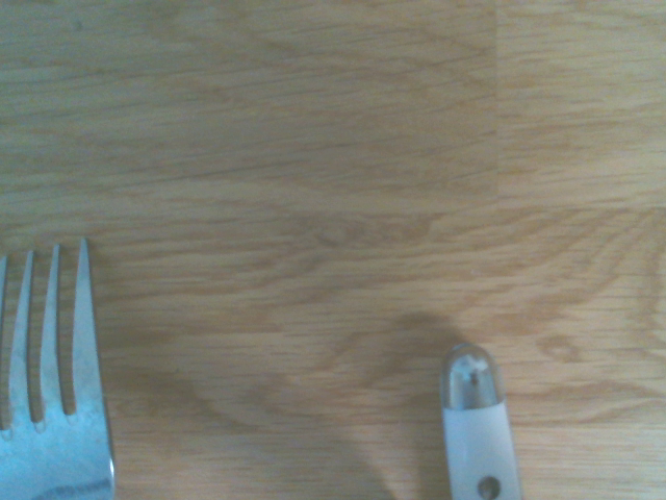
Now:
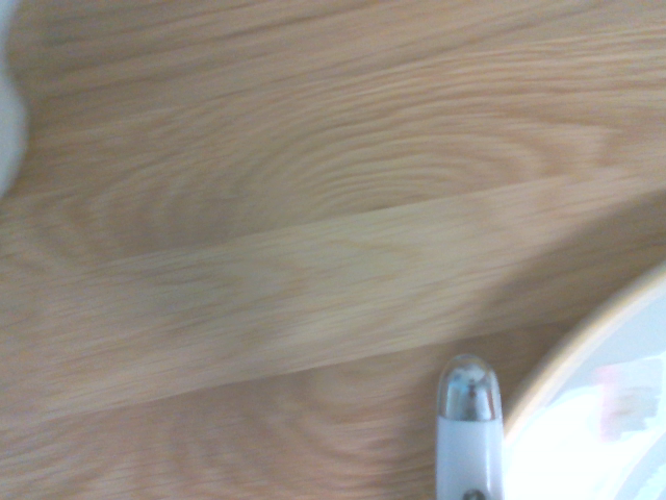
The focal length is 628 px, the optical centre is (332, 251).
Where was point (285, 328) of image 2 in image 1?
out of view
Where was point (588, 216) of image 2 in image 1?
out of view
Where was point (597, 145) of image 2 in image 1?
out of view
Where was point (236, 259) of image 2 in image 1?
out of view
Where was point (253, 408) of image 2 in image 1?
out of view
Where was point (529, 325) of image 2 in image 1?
out of view
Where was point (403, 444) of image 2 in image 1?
out of view
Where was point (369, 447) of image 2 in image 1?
out of view
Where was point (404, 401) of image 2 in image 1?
out of view
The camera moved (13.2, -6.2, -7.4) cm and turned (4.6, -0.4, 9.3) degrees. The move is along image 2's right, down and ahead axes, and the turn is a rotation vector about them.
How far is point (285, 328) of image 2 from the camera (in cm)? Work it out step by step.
Match in image 1: out of view, so can't triangulate
Depth by eye ≈ 22.3 cm
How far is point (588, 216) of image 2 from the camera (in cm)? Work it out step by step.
Match in image 1: out of view, so can't triangulate
Depth by eye ≈ 22.5 cm
